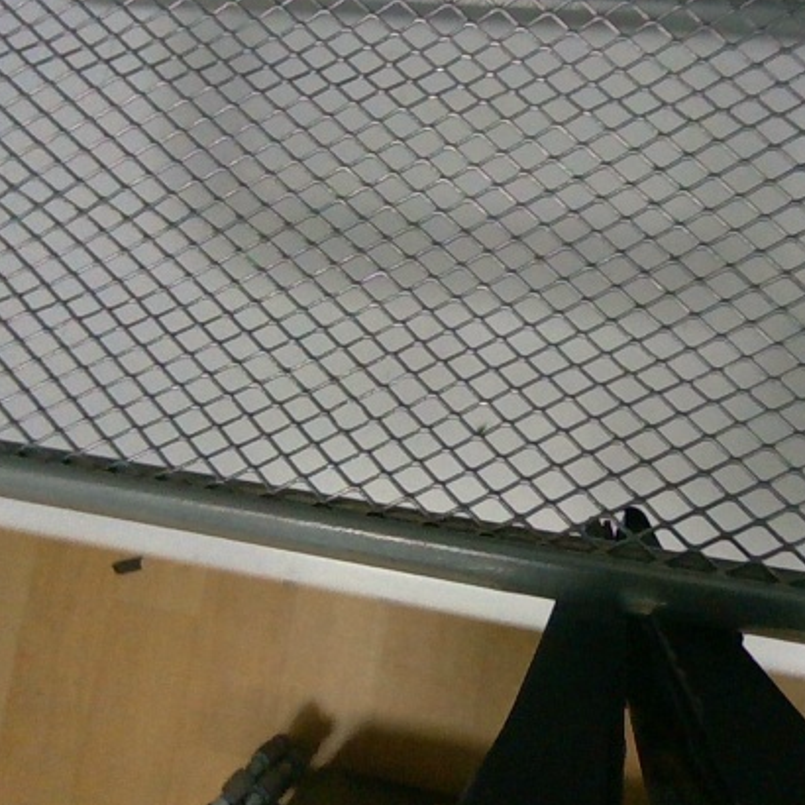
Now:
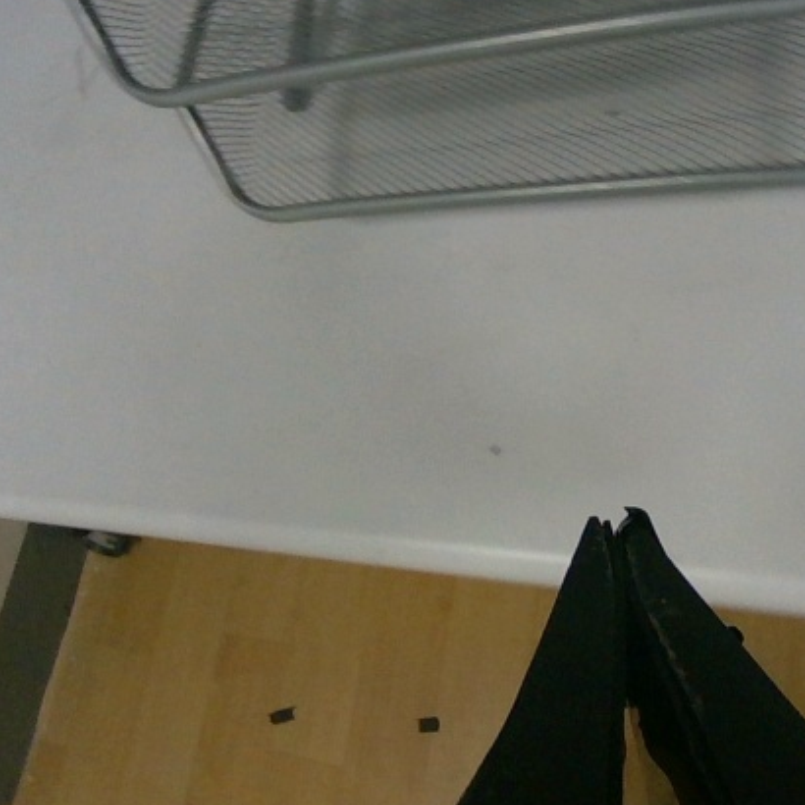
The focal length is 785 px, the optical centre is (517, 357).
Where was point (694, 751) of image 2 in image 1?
on the gripper
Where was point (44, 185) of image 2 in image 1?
out of view
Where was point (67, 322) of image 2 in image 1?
out of view
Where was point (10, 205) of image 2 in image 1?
out of view
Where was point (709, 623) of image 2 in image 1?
on the gripper
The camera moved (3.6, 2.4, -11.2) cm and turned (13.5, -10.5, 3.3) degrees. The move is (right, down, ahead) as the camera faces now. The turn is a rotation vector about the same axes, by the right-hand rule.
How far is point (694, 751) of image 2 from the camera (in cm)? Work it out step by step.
Same point in image 1: it moves with the camera, so can't triangulate
Estimated depth: about 6.6 cm
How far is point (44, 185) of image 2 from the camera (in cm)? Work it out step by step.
Same point in image 1: out of view, so can't triangulate
Estimated depth: about 42.8 cm
